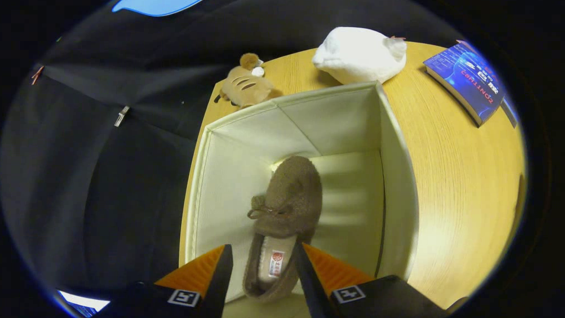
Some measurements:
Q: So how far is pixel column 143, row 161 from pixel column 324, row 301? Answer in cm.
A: 90.8 cm.
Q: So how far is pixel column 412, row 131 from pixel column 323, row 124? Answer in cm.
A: 17.6 cm.
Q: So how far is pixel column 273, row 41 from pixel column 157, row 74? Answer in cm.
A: 50.3 cm.
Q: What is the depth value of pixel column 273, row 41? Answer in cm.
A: 46.4 cm.
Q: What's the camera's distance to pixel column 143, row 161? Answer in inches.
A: 26.3 in.
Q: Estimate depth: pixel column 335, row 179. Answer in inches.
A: 10.4 in.
